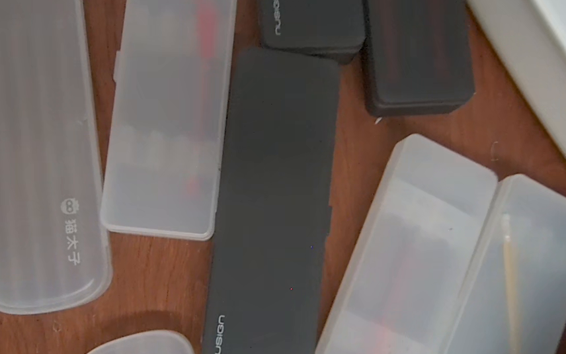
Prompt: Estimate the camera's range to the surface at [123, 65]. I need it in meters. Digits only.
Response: 0.285

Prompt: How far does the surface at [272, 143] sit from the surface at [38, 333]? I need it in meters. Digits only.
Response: 0.185

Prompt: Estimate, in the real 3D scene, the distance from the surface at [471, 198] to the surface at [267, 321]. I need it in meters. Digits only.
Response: 0.155

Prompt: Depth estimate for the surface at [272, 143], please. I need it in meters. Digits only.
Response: 0.287

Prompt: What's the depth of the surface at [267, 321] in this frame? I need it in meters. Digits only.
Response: 0.263

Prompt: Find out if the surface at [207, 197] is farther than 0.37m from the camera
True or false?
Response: False

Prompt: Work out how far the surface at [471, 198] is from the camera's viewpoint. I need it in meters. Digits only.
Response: 0.298

